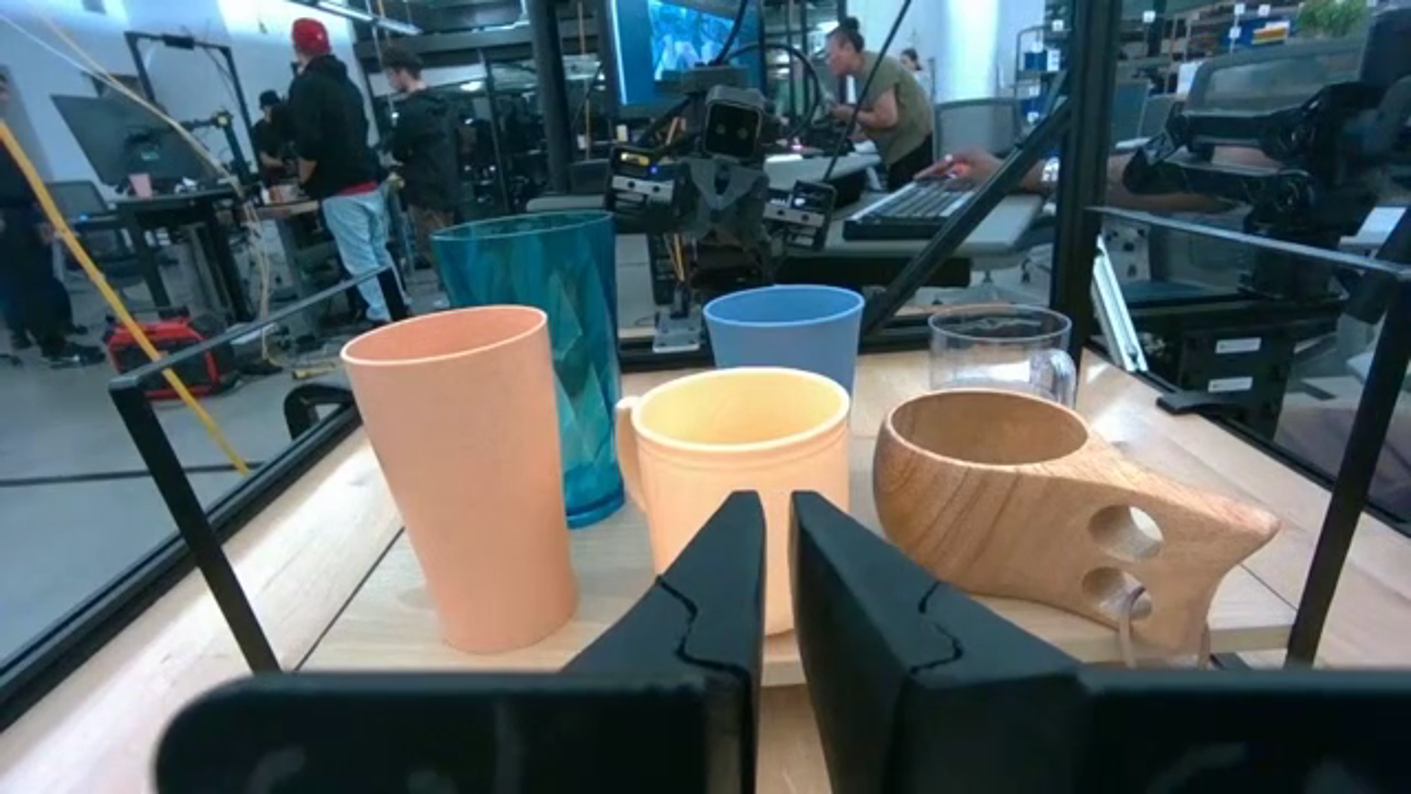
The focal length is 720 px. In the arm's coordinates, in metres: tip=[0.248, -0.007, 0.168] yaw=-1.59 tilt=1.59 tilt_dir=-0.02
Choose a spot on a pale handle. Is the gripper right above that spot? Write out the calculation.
Pale handle: pixel (1050, 365)
Where the gripper would land: below the picture
Offset right in the picture ≈ 0.149 m
Offset up in the picture ≈ 0.234 m
Picture right, in the arm's axes = (cos(yaw), sin(yaw)) = (cos(-1.59), sin(-1.59)) = (-0.019, -1.000)
Picture up, in the arm's axes = (-sin(yaw), cos(yaw)) = (1.000, -0.019)
Move = offset right × picture right + offset up × picture up = 0.149 × (-0.019, -1.000) + 0.234 × (1.000, -0.019) = (0.231, -0.153) m
Target = tip + move = (0.248, -0.007) + (0.231, -0.153) = (0.479, -0.160) m
Distance to move = √(0.231² + (-0.153)²) = 0.277 m
Lined up (within 0.02 m)? 0.277 ≥ 0.02, so no
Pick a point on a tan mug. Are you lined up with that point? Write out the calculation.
Tan mug: pixel (717, 455)
Where the gripper would land: below the picture
Offset right in the picture ≈ -0.012 m
Offset up in the picture ≈ 0.124 m
Picture right, in the arm's axes = (cos(yaw), sin(yaw)) = (cos(-1.59), sin(-1.59)) = (-0.019, -1.000)
Picture up, in the arm's axes = (-sin(yaw), cos(yaw)) = (1.000, -0.019)
Move = offset right × picture right + offset up × picture up = -0.012 × (-0.019, -1.000) + 0.124 × (1.000, -0.019) = (0.124, 0.010) m
Target = tip + move = (0.248, -0.007) + (0.124, 0.010) = (0.372, 0.003) m
Distance to move = √(0.124² + 0.010²) = 0.124 m
Lined up (within 0.02 m)? 0.124 ≥ 0.02, so no
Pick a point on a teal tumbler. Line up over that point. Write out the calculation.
Teal tumbler: pixel (532, 261)
Where the gripper would land: below the picture
Offset right in the picture ≈ -0.090 m
Offset up in the picture ≈ 0.225 m
Picture right, in the arm's axes = (cos(yaw), sin(yaw)) = (cos(-1.59), sin(-1.59)) = (-0.019, -1.000)
Picture up, in the arm's axes = (-sin(yaw), cos(yaw)) = (1.000, -0.019)
Move = offset right × picture right + offset up × picture up = -0.090 × (-0.019, -1.000) + 0.225 × (1.000, -0.019) = (0.227, 0.086) m
Target = tip + move = (0.248, -0.007) + (0.227, 0.086) = (0.475, 0.079) m
Distance to move = √(0.227² + 0.086²) = 0.243 m
Lined up before moving (within 0.02 m)? 0.243 ≥ 0.02, so no
